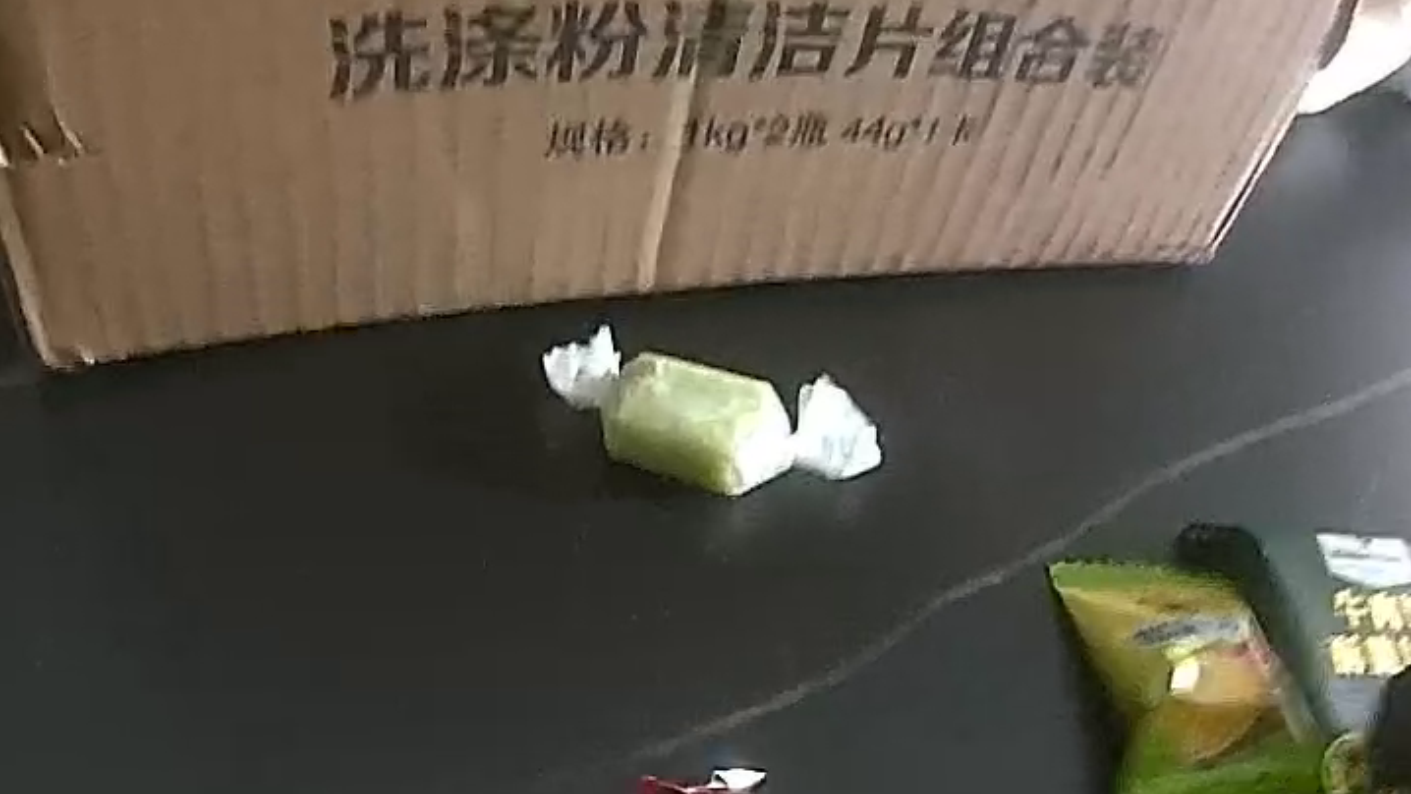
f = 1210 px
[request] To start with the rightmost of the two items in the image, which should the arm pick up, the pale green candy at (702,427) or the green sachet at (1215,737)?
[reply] the green sachet
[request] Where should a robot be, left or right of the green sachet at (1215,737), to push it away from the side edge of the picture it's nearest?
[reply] right
